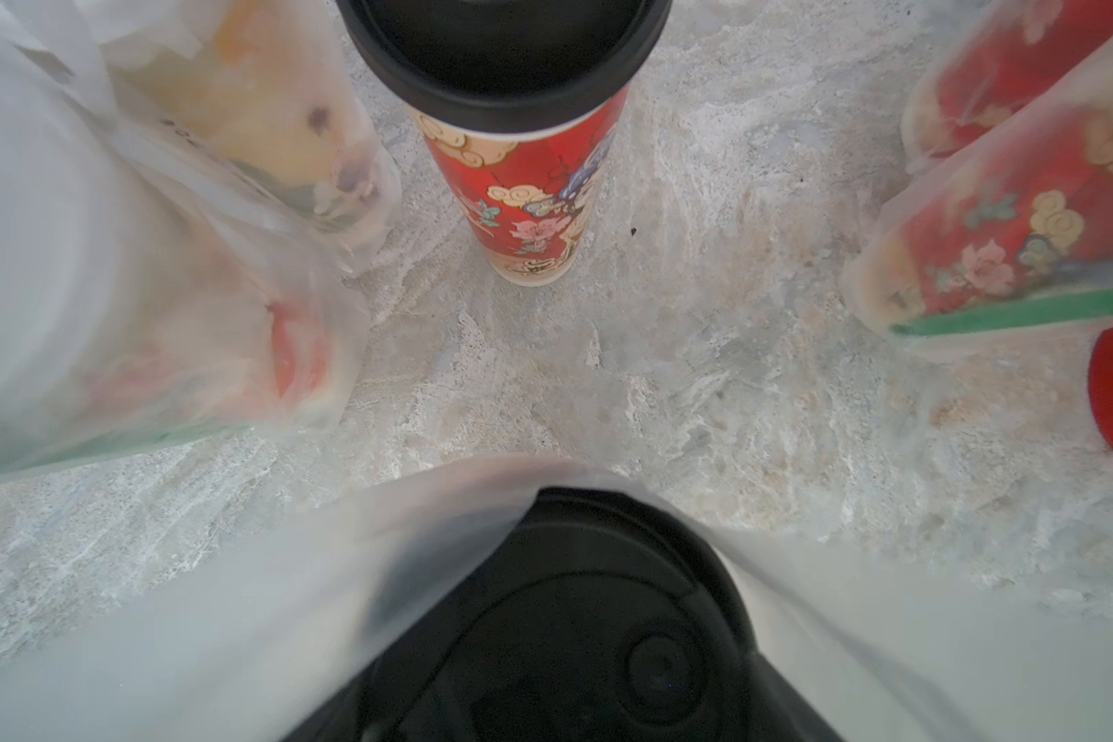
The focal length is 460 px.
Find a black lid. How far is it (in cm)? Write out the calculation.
Position in the image: (496, 64)
Edge pixels: (369, 66), (640, 66)
Size in pixels = 640 − 369 = 271 px
Physical size ≈ 6.8 cm
Depth = focal length × physical size ÷ size in pixels = 460 × 6.8 ÷ 271 = 11.5 cm
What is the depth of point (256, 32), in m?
0.147
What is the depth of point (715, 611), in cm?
9.1
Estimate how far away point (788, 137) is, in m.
0.292
